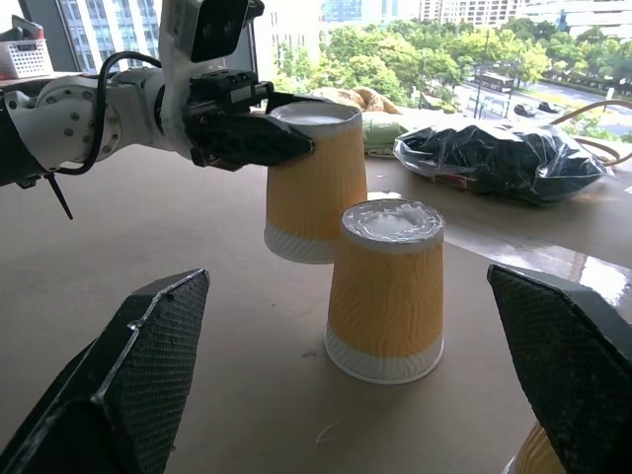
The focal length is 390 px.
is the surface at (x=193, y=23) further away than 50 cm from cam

No.

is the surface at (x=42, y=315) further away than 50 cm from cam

No.

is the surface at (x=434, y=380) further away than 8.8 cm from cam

Yes.

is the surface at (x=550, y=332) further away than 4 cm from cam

Yes.

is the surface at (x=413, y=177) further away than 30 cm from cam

Yes.

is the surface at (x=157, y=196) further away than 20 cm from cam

Yes.

